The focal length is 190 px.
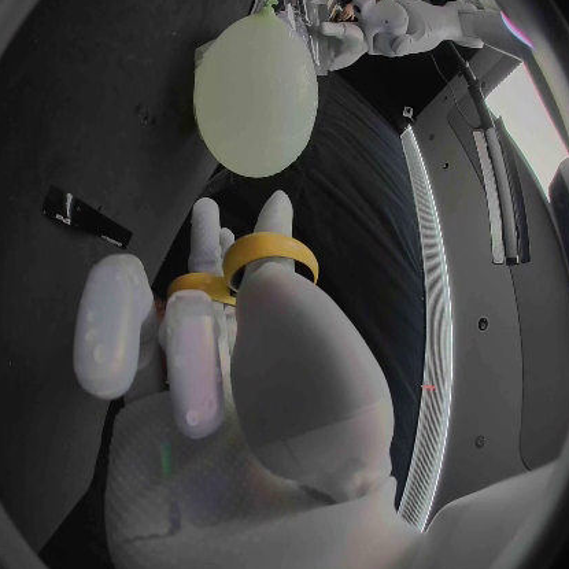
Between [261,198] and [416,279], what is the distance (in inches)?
52.41

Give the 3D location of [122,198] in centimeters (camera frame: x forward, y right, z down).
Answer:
(16.1, -19.8, -8.6)

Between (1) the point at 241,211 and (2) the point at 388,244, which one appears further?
(2) the point at 388,244

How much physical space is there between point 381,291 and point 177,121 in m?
1.19

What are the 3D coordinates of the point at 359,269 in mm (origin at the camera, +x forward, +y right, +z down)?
(1028, 439, -68)

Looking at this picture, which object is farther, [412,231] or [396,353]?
[412,231]

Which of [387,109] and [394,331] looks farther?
[387,109]

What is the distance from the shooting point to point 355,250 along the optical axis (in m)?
1.05

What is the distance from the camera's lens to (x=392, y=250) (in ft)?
4.08

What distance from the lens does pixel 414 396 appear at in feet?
3.44

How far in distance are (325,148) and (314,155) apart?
0.543 feet

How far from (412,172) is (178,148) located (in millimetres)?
2609

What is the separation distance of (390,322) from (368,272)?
0.981 feet

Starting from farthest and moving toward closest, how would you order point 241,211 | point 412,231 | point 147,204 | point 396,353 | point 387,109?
point 387,109, point 412,231, point 396,353, point 241,211, point 147,204

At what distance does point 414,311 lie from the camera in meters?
1.22

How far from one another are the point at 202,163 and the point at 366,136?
77.06 inches

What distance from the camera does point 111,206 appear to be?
0.15 m

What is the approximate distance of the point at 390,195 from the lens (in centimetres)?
145.3

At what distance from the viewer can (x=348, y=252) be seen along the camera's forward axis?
1.01m

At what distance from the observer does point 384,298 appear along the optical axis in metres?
1.08

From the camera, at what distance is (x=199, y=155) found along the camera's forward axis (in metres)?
0.30

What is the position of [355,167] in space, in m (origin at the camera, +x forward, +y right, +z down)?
(1.296, 0.577, -0.728)

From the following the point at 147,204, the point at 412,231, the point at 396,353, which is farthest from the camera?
the point at 412,231
